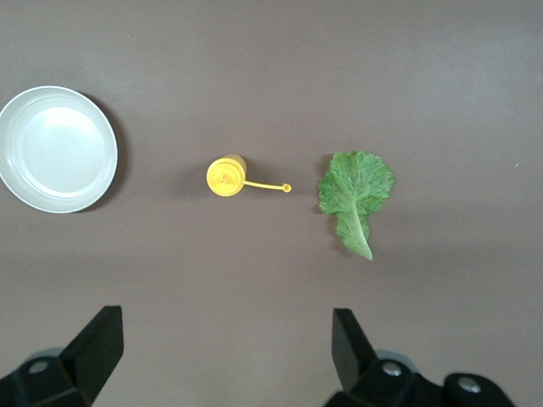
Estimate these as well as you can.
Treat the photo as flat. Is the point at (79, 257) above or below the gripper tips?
above
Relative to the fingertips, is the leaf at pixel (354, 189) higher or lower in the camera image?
higher
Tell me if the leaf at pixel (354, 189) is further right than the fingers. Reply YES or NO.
YES
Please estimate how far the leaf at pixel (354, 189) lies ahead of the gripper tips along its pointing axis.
40.1 cm
